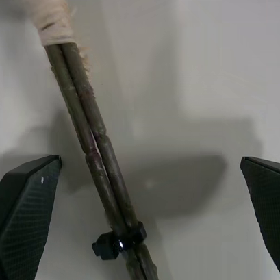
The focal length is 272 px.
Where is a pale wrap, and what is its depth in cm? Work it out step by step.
Pixel: (52, 14)
Opposite edges: (29, 15), (66, 5)
Size in pixels = sqrt((66 - 29)^2 + (15 - 5)^2) = 38 px
Physical size: about 1.2 cm
Depth = focal length * physical size / size in pixels = 272 * 1.2 / 38 = 8.6 cm
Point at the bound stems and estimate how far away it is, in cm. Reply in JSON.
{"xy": [94, 151], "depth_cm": 8.7}
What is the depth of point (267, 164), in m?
0.087
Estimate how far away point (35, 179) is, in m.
0.076
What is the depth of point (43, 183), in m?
0.083
